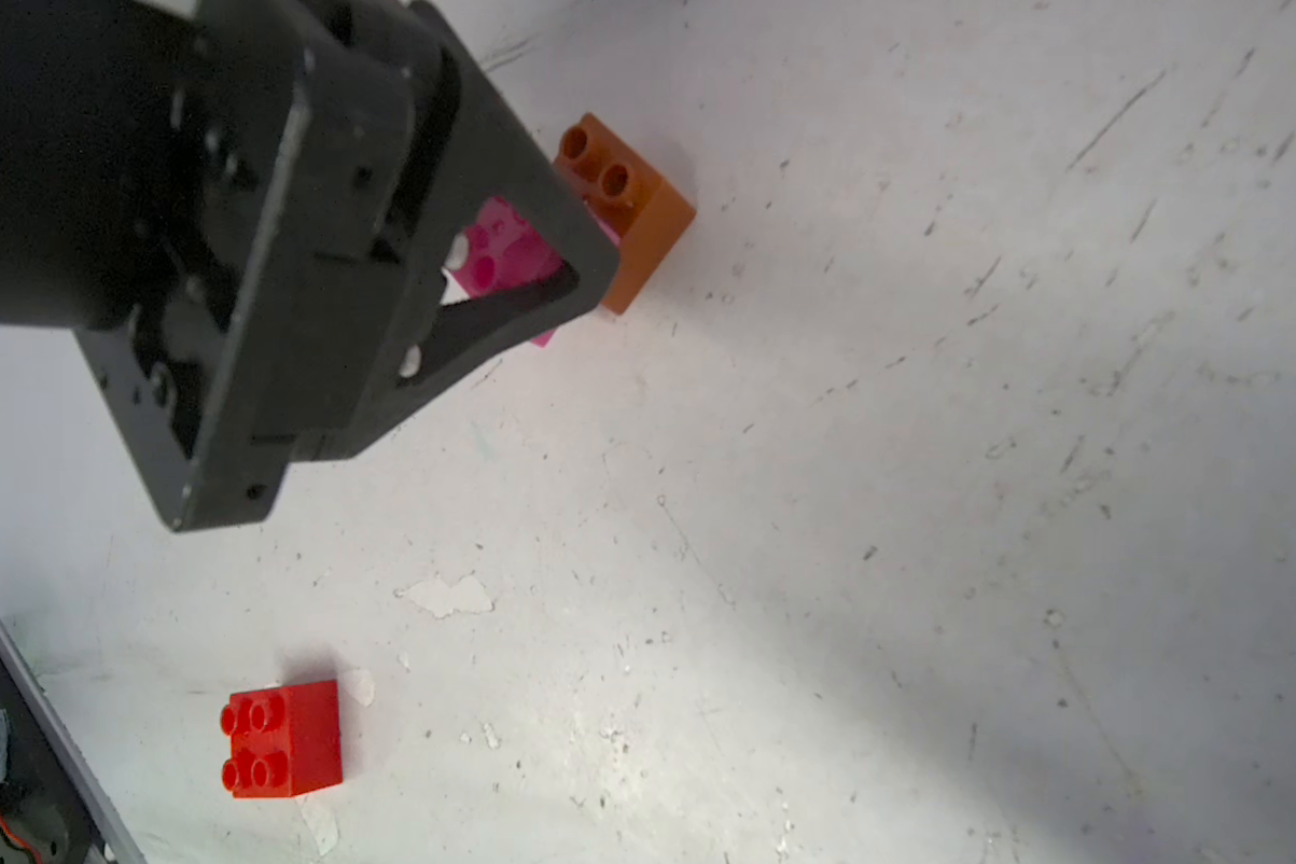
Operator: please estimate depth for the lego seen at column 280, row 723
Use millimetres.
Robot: 229 millimetres
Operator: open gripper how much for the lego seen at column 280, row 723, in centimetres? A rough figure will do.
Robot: 4 centimetres
